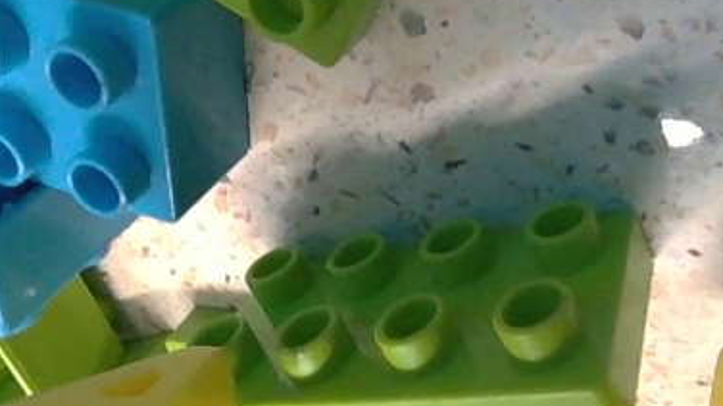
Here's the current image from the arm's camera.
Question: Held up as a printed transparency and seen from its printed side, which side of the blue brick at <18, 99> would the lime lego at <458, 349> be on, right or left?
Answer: right

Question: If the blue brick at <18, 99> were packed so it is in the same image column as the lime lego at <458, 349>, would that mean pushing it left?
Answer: no

